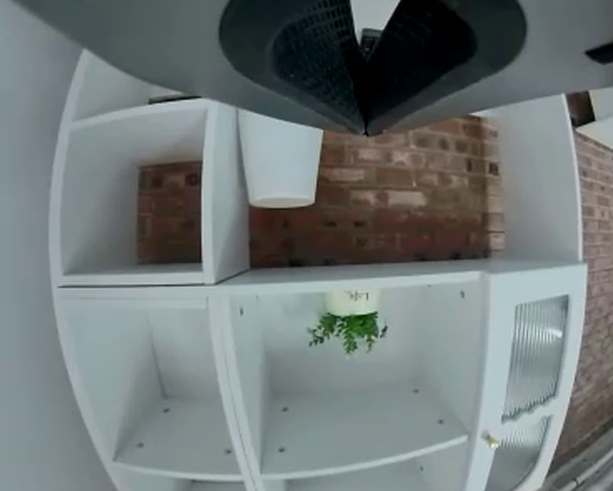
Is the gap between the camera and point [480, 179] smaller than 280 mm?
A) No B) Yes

A

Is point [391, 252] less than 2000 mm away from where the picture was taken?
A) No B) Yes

B

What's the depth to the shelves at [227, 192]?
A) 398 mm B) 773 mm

A

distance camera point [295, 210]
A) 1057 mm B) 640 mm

B

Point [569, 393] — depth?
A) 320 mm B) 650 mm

A

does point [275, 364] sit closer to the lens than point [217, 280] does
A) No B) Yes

A

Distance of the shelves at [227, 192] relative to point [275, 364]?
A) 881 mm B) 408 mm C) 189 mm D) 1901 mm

B

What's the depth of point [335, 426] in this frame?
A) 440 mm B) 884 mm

A

